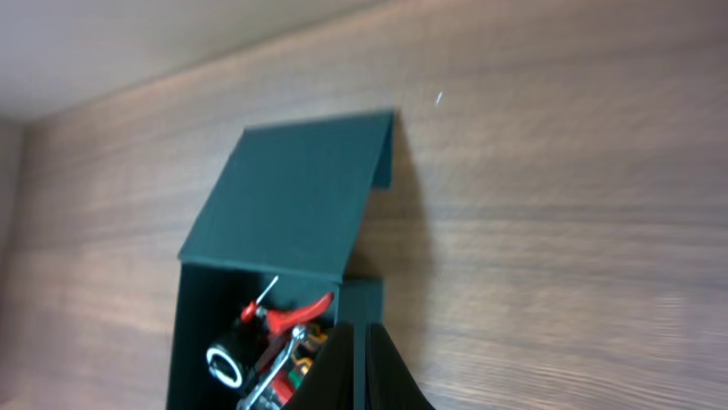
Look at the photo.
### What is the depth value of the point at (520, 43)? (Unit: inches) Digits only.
13

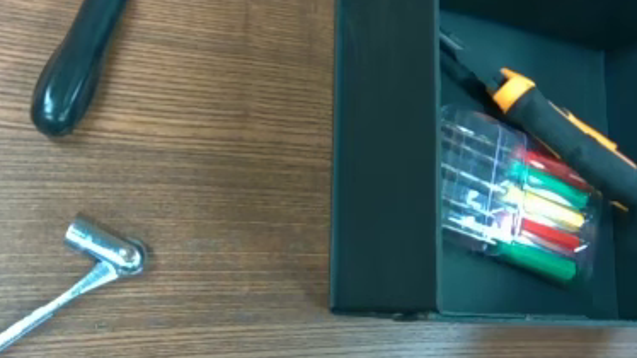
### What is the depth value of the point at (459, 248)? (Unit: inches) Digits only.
12

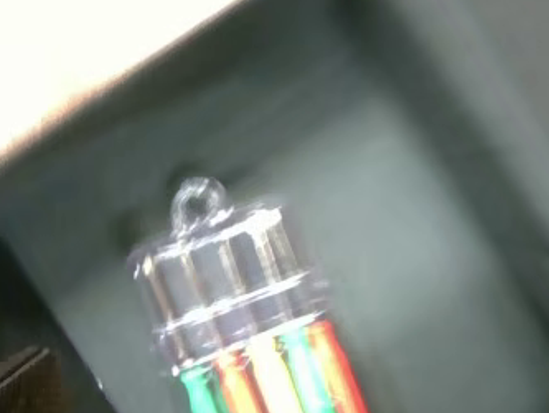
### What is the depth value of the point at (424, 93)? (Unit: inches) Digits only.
7

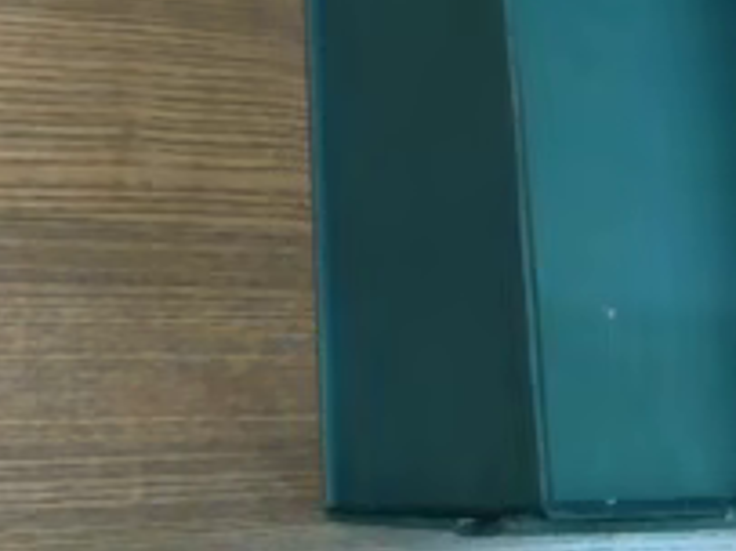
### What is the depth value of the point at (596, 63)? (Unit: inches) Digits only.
14

